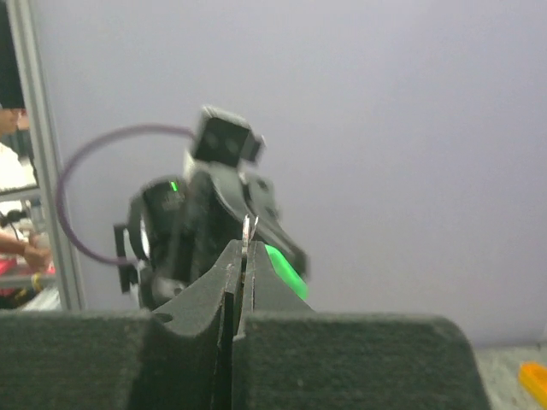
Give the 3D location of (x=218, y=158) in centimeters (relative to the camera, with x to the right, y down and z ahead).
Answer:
(-4.4, -3.7, 29.2)

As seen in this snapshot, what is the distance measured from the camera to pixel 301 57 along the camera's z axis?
2.165ft

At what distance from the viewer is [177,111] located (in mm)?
658

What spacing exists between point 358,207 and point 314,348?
2.379 feet

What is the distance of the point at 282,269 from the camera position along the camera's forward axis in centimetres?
16.6

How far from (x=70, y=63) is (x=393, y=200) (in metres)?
0.64

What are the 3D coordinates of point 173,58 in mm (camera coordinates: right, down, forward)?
(-175, -255, 636)

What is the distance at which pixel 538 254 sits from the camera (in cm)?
80.7

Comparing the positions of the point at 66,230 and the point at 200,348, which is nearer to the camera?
the point at 200,348

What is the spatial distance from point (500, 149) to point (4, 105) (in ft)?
3.29

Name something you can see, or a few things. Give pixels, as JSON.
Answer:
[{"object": "thin metal ring", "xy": [247, 227]}]

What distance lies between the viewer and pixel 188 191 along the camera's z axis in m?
0.26

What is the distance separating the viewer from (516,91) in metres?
0.72

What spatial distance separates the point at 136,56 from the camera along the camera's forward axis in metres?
0.63

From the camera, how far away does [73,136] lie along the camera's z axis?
2.126 ft

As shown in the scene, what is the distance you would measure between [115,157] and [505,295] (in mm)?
858

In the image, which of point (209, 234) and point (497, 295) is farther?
point (497, 295)

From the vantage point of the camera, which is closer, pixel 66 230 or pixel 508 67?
pixel 66 230
